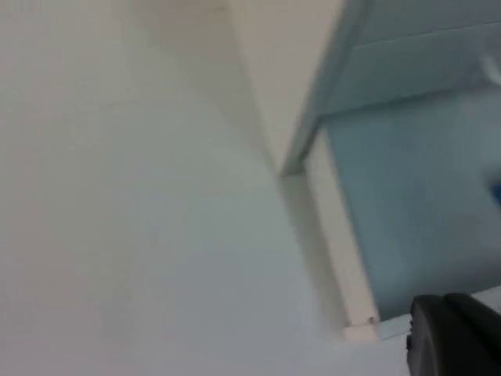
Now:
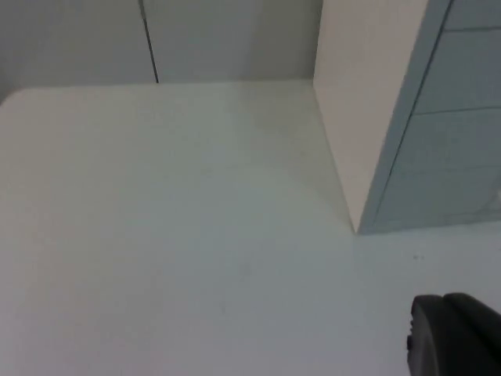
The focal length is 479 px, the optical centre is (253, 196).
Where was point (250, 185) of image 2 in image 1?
[138, 134]
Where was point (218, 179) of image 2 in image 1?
[95, 132]
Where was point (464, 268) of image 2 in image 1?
[387, 204]
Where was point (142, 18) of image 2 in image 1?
out of view
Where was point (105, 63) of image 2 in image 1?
out of view
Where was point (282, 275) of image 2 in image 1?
[192, 246]
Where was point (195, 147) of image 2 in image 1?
[59, 90]
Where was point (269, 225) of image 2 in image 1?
[168, 184]
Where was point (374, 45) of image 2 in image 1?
out of view
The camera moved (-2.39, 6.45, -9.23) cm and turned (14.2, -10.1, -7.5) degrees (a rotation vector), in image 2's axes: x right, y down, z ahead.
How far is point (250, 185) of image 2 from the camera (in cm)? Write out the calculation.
Match in image 1: (138, 134)
Lens distortion: small
Without the rotation = (138, 134) rotated by (-14.2, 10.1, 7.5) degrees = (226, 245)
Parallax in y = 245 - 185 = 60 px
Pixels from centre = 245 - 196 = 49 px
Depth = (focal length * move down - pixels from centre * move ahead) / parallax = (479 * 6.45 - 49 * (-9.23)) / 60 = (3089.55 - (-452.27)) / 60 = 3541.82 / 60 = 59.0 cm
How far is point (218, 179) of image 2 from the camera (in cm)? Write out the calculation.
Match in image 1: (95, 132)
Lens distortion: small
Without the rotation = (95, 132) rotated by (-14.2, 10.1, 7.5) degrees = (187, 238)
Parallax in y = 238 - 179 = 59 px
Pixels from centre = 238 - 196 = 42 px
Depth = (focal length * move down - pixels from centre * move ahead) / parallax = (479 * 6.45 - 42 * (-9.23)) / 59 = (3089.55 - (-387.66)) / 59 = 3477.21 / 59 = 58.9 cm
